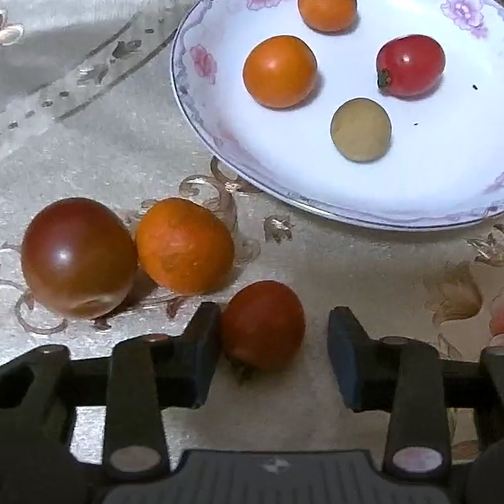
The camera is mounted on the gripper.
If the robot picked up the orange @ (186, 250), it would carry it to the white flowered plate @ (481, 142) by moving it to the right in the frame.
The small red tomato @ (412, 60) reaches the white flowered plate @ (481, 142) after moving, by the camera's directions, 3.3 cm right, 3.6 cm down and 0.2 cm forward.
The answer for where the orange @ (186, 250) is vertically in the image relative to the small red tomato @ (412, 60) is down.
